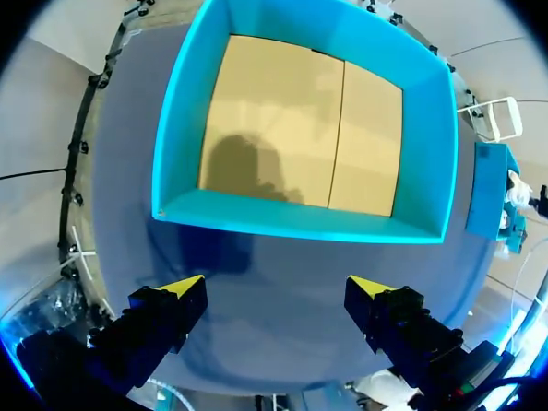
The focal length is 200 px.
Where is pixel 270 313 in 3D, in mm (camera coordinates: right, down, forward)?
(-7, 217, 349)

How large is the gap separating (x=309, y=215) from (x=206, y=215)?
0.129 metres

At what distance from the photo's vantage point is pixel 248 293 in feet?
1.095

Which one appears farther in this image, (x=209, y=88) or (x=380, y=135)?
(x=380, y=135)

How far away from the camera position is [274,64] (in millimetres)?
260

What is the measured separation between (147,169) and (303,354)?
0.539m

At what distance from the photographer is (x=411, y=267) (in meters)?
0.384

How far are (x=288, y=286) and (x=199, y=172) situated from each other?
0.823 feet

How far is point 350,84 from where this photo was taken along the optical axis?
0.281 m

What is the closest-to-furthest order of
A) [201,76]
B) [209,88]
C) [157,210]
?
1. [157,210]
2. [201,76]
3. [209,88]

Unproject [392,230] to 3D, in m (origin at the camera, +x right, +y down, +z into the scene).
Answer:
(0.153, 0.033, 0.218)

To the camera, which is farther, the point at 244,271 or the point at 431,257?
the point at 431,257

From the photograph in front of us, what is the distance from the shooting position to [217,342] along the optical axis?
351 millimetres

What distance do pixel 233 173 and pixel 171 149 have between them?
0.131 metres

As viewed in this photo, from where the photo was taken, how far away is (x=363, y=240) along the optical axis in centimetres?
18.5

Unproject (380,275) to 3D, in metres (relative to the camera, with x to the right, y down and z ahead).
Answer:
(0.237, 0.156, 0.369)

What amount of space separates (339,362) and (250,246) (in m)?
0.483

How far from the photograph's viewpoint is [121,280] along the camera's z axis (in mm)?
297

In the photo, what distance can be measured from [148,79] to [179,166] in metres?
0.218

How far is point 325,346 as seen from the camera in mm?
393

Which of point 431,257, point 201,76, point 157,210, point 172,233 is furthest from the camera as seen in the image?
point 431,257

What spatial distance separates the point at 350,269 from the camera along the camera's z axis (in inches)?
13.88

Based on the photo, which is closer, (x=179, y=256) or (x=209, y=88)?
(x=209, y=88)
